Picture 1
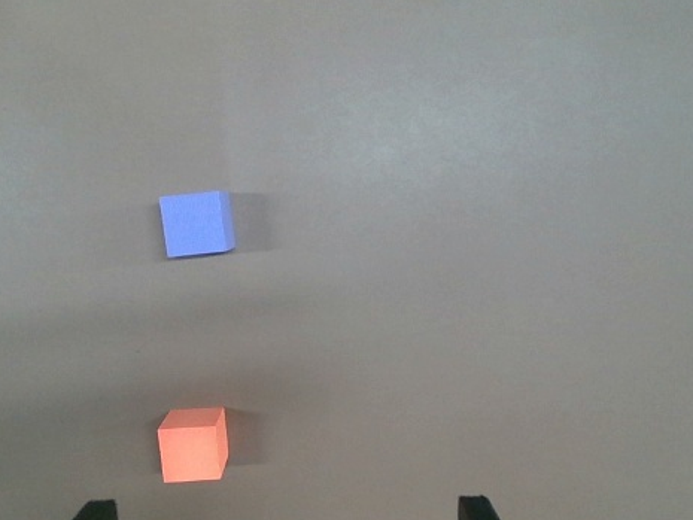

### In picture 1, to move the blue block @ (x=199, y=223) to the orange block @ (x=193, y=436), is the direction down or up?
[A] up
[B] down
[B] down

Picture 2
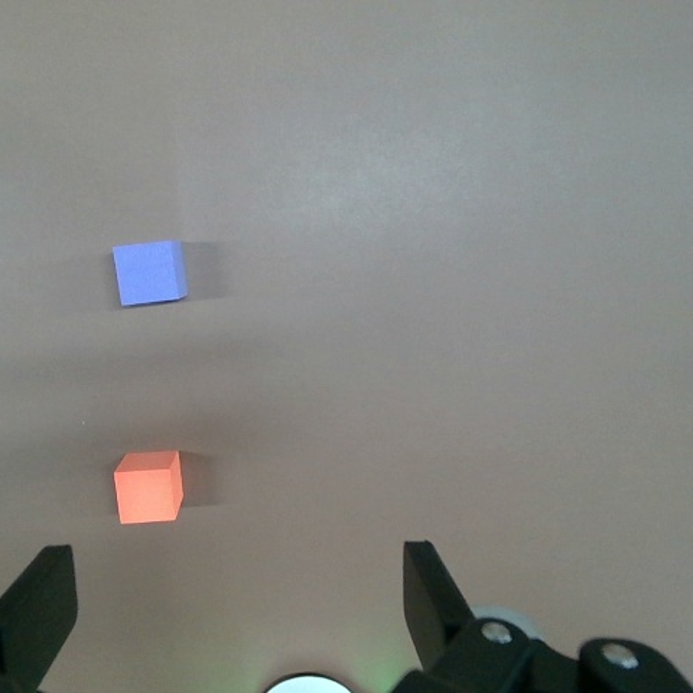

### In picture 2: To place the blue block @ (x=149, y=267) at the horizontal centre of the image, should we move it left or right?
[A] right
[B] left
[A] right

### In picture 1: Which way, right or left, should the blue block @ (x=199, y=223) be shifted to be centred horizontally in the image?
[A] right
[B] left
[A] right

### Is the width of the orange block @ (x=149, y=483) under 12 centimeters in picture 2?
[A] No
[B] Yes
[B] Yes

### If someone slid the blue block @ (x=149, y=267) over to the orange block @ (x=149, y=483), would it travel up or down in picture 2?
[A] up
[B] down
[B] down

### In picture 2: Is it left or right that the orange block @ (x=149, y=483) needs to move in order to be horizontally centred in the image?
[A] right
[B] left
[A] right

